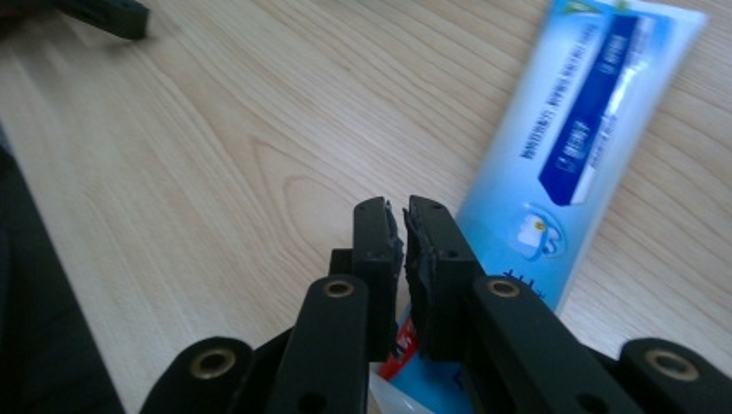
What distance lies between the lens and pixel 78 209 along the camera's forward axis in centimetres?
17.8

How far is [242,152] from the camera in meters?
0.174

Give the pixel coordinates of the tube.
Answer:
(570, 147)

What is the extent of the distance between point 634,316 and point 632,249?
0.023 m

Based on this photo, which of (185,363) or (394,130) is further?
(394,130)

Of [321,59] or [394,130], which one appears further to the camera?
[321,59]

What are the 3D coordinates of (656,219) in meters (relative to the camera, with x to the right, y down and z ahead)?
(0.101, 0.005, 0.129)

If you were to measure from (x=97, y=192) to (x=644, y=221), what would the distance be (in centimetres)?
23.2

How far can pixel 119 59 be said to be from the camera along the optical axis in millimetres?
221

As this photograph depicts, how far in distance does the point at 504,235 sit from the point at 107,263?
16.2 cm

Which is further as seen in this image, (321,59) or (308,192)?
(321,59)

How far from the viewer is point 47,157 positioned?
0.197m

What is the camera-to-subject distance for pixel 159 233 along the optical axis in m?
0.163

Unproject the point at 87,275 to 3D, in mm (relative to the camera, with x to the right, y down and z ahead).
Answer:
(-120, 30, 161)

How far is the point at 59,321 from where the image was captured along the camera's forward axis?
0.164m

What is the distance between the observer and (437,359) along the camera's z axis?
0.076 m

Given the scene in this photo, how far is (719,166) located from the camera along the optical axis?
132 millimetres

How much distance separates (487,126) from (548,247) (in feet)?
0.218
